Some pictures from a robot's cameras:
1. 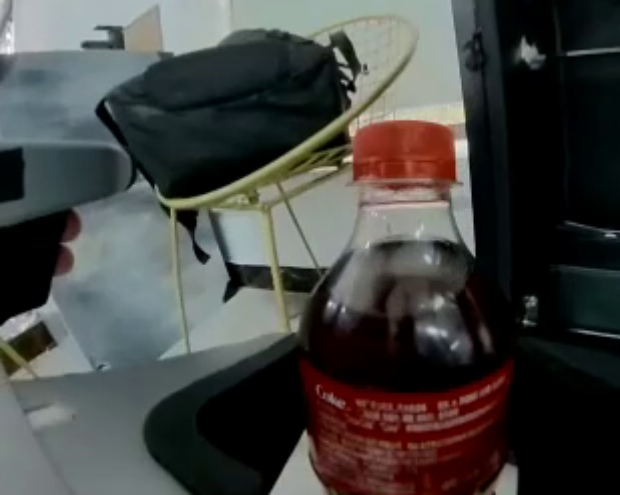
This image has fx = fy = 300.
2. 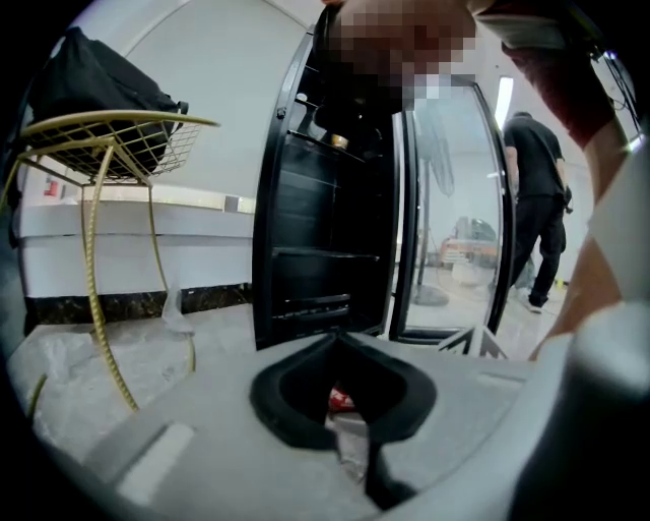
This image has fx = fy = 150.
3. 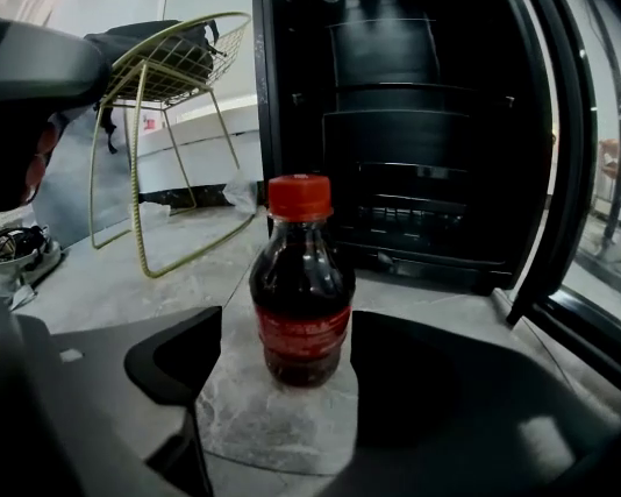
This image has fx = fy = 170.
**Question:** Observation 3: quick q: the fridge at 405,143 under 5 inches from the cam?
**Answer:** No.

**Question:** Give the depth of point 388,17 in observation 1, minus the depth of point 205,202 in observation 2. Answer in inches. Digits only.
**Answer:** -5.7

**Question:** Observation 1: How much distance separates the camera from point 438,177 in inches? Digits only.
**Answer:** 2.4

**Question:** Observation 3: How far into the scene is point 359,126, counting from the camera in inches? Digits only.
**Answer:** 12.5

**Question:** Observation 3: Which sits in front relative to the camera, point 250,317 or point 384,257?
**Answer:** point 250,317

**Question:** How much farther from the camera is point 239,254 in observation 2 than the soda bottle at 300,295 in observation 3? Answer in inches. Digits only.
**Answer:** 20.8

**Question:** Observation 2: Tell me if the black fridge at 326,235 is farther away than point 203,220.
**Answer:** Yes.

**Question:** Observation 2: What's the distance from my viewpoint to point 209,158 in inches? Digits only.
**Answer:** 23.3

